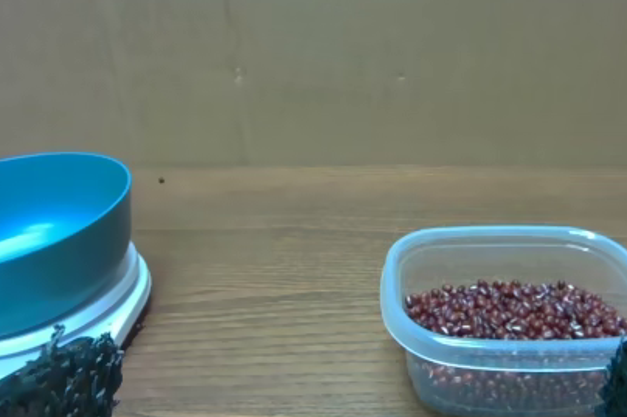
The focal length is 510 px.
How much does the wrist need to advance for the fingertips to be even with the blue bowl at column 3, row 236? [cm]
26.6 cm.
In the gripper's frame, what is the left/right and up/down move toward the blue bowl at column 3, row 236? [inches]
Left: 11.3 in, then down: 5.2 in.
